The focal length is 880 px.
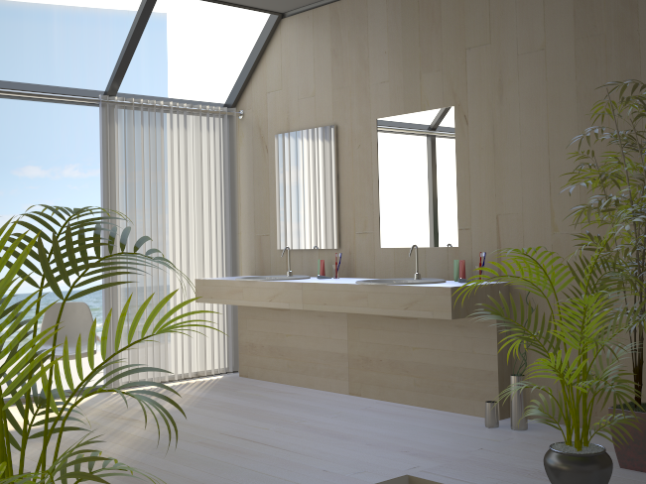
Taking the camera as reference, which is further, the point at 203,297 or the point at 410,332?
the point at 203,297

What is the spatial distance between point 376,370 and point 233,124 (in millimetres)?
2348

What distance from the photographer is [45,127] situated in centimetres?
1592

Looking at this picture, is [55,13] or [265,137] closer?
[265,137]

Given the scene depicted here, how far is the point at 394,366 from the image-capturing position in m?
5.63

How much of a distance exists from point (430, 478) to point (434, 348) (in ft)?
5.18

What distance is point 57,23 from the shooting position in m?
16.0

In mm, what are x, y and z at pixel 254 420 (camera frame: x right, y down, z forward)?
(-402, 1040, 5166)

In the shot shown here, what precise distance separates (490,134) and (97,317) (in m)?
12.4

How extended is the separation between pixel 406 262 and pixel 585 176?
73.7 inches

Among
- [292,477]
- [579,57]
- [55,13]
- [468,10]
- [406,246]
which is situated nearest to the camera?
[292,477]

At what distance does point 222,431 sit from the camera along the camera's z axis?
486cm

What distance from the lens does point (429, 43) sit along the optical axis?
18.2 feet

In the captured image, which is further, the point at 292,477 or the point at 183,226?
the point at 183,226

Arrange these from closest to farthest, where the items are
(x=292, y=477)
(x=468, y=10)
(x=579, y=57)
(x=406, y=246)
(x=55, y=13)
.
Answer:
(x=292, y=477)
(x=579, y=57)
(x=468, y=10)
(x=406, y=246)
(x=55, y=13)

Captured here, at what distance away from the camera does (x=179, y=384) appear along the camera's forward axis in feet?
21.3

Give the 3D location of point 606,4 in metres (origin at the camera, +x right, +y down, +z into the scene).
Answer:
(1.49, -1.25, 4.66)

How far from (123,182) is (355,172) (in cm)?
166

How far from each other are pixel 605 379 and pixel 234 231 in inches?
151

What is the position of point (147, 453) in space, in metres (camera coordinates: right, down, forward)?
(-0.88, 1.05, 4.38)

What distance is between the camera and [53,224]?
16.0 m

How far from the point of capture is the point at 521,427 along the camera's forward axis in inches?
188

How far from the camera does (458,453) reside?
4.30m
